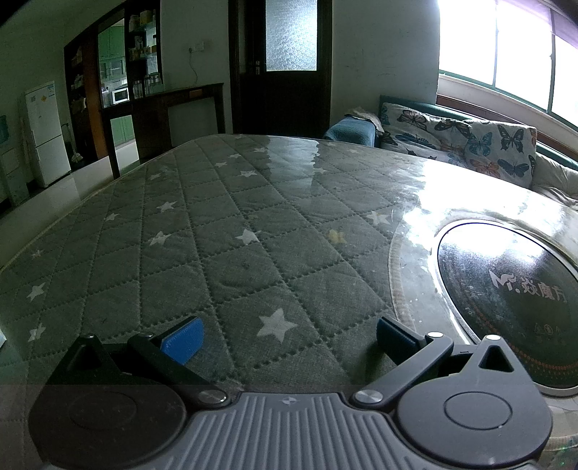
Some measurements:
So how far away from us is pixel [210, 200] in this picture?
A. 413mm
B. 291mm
B.
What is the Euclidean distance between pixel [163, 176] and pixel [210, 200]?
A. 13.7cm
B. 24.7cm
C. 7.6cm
A.
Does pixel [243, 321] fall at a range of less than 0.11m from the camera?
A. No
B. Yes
A.
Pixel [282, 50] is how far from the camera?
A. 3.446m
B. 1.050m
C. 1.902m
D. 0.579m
C.
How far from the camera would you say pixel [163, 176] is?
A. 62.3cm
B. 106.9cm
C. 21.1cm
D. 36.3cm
D.
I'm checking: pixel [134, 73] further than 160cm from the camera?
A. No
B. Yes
B.
